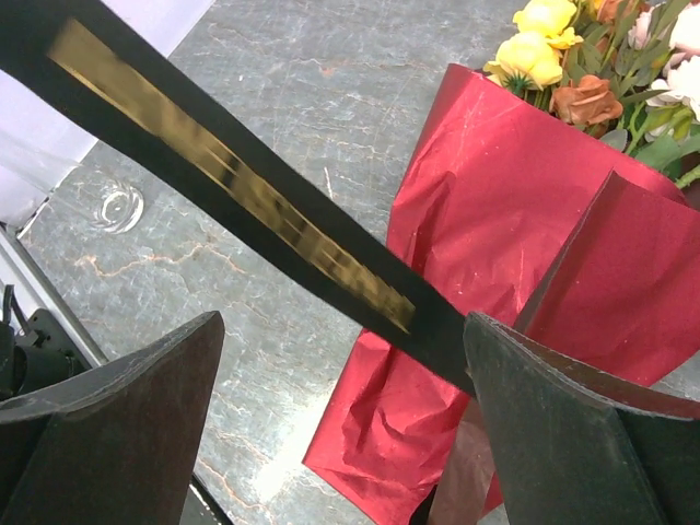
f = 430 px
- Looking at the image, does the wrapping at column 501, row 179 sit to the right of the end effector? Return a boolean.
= true
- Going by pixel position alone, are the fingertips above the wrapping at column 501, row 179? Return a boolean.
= false
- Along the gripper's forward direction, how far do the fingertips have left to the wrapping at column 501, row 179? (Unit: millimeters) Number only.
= 214
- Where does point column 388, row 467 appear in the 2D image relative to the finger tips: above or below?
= below
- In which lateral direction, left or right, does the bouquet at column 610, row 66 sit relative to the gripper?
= right
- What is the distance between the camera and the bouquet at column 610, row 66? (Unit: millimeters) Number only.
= 360
